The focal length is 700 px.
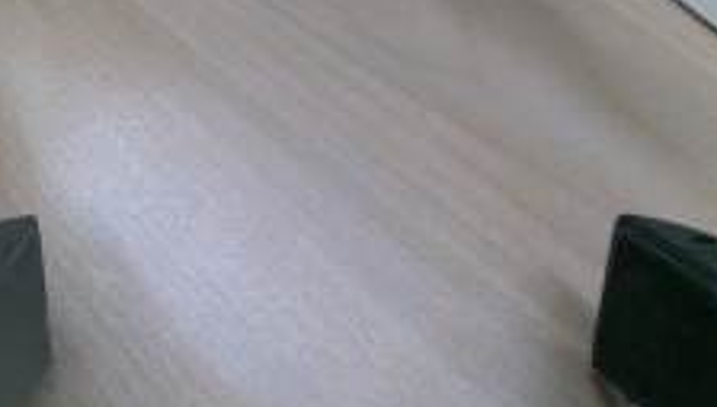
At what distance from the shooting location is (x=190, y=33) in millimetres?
130

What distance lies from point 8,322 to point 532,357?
0.07m

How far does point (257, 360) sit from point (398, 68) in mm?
60

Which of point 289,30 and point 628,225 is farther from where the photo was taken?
point 289,30

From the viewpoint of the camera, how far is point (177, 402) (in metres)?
0.10

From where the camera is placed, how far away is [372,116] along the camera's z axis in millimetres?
125

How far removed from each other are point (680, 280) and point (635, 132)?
62mm

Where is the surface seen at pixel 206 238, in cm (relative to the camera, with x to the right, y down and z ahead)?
(-2.5, 0.6, 10.9)

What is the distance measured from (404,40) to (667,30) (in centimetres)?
5.0

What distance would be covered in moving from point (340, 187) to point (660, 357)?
2.22 inches

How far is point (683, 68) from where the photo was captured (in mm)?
137

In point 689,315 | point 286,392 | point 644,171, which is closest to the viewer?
point 689,315

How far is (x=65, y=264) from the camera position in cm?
10.5

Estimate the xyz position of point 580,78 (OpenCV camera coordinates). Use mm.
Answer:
(40, -23, 134)

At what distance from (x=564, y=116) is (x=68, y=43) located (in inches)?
3.61

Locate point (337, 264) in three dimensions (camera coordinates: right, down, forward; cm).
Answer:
(-0.4, 1.0, 11.0)

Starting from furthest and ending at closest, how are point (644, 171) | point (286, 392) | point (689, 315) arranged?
point (644, 171), point (286, 392), point (689, 315)

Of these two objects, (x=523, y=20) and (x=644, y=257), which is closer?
(x=644, y=257)

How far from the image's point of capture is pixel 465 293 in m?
0.11

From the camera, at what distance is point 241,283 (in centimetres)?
10.7

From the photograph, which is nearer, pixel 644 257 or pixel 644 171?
pixel 644 257

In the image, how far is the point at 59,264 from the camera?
4.12 inches

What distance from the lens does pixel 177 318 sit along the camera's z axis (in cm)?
10.2
